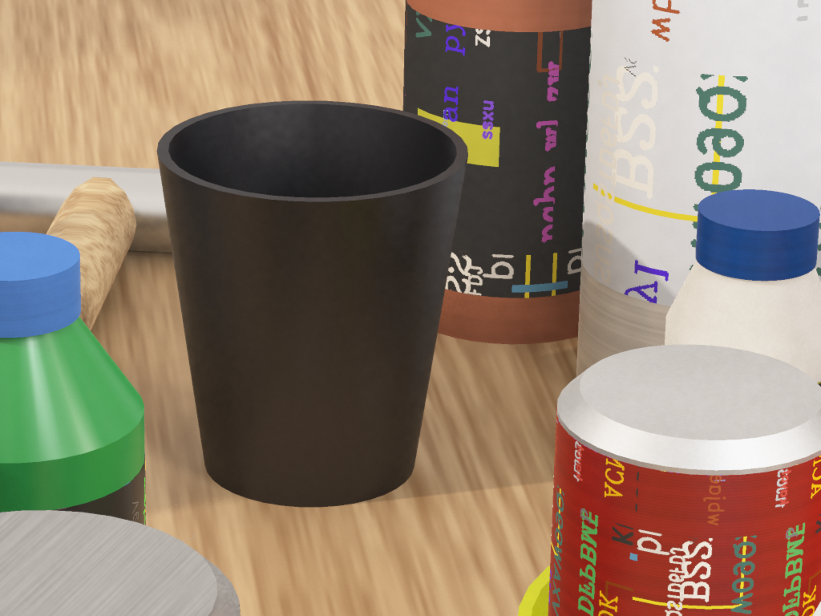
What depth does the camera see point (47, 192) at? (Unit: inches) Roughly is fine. 40 in
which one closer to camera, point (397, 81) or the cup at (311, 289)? the cup at (311, 289)
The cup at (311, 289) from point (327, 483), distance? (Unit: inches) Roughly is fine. 2 in
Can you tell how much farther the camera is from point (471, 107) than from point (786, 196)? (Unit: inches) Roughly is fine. 5 in
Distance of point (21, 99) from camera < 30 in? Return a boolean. false
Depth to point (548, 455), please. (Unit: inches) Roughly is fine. 35 in
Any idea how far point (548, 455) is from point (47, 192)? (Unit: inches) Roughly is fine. 8 in
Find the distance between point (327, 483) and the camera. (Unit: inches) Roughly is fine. 34 in
